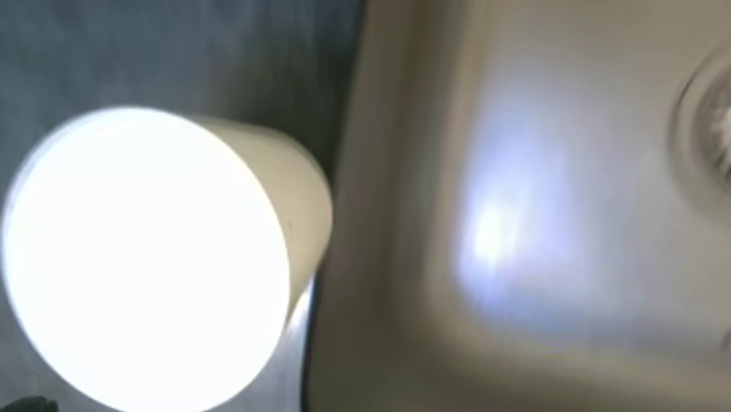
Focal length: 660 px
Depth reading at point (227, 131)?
Roughly 0.169 m.
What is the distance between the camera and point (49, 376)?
0.274 m from the camera.
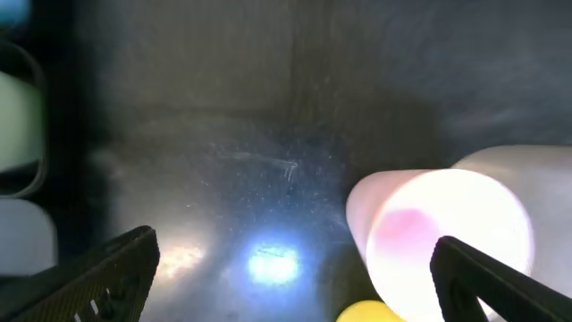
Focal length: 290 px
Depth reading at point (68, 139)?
Roughly 0.203 m.
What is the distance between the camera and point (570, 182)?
0.240 m from the camera.
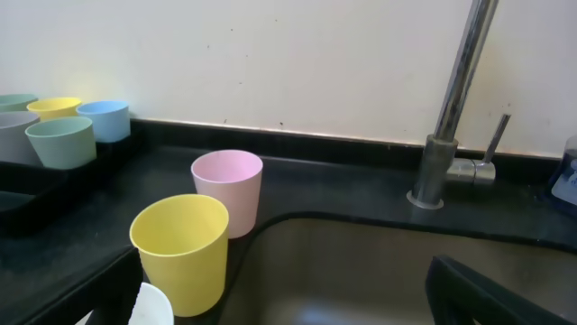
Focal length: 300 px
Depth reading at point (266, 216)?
Roughly 0.381 m.
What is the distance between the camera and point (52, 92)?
0.544 m from the camera.
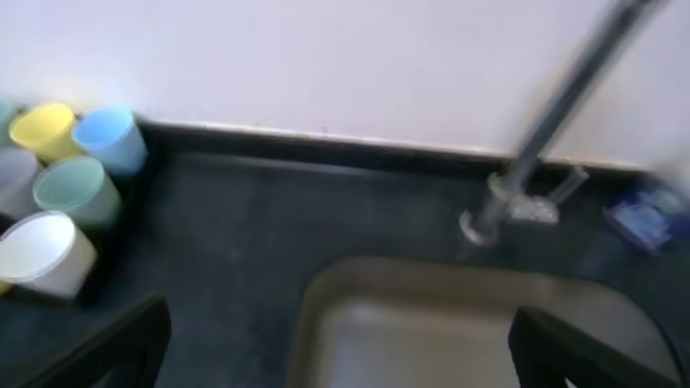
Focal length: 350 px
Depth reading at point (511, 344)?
Roughly 0.097 m.
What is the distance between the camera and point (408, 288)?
0.438 m from the camera.
